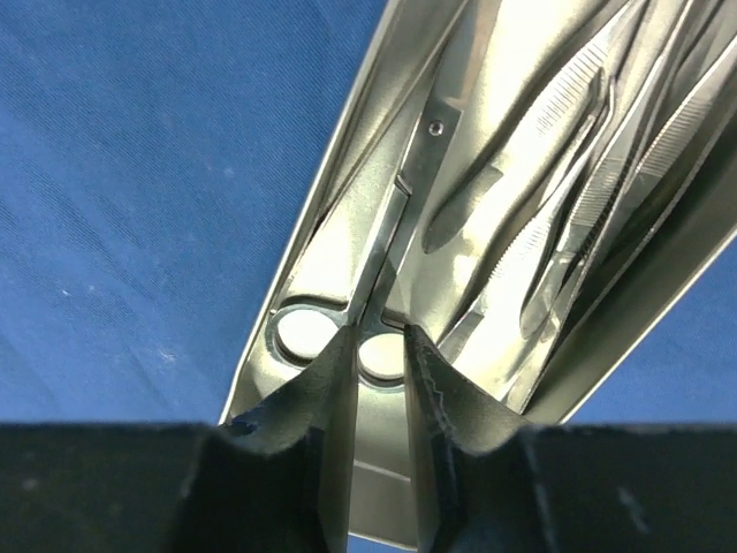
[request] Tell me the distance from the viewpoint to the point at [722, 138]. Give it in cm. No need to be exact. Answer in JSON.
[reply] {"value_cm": 12}
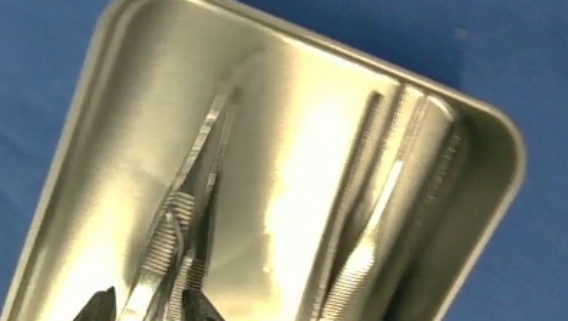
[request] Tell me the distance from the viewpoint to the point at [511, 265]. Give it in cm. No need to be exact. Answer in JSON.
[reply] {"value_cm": 16}
